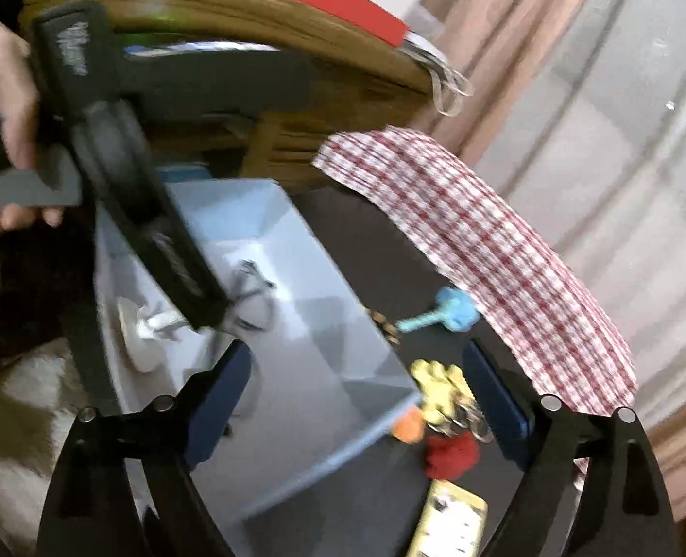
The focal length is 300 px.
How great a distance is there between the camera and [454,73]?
46.8 centimetres

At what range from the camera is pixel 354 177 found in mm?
438

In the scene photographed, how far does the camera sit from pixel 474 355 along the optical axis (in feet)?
0.32

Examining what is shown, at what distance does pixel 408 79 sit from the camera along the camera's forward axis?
43.2 centimetres

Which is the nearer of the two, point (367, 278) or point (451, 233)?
point (367, 278)

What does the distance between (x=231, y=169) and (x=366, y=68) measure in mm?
274

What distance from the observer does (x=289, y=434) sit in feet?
0.63

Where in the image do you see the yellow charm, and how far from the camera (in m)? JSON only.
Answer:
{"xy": [437, 381], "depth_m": 0.263}

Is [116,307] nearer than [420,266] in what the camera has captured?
Yes

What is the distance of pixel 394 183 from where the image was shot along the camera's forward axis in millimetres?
426

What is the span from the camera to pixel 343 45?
26.7 centimetres

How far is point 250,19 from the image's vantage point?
172 millimetres

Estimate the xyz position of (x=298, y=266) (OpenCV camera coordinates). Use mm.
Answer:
(-37, -9, 244)

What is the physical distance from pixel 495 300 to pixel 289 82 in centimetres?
39.2

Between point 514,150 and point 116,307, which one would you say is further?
point 514,150

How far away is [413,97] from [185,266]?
0.67m

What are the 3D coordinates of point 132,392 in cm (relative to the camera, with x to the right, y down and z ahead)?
(-14.0, 7.8, 15.2)

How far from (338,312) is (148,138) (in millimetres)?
363
